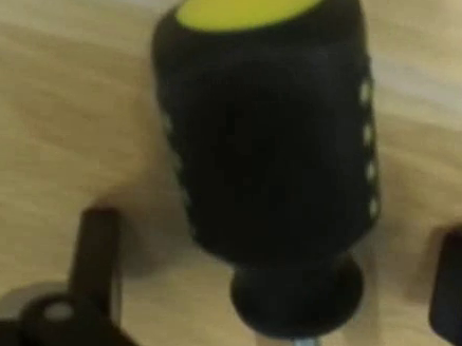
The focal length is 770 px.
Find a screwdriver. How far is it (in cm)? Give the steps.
Position in the image: (268, 145)
Edges: (187, 212), (377, 187)
Apparent size = sqrt((377 - 187)^2 + (212 - 187)^2) = 192 px
Actual size: about 3.3 cm
Distance from the camera = focal length * actual size / apparent size = 770 * 3.3 / 192 = 13.2 cm
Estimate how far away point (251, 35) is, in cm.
11.8
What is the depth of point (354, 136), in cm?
12.3
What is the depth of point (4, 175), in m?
0.155
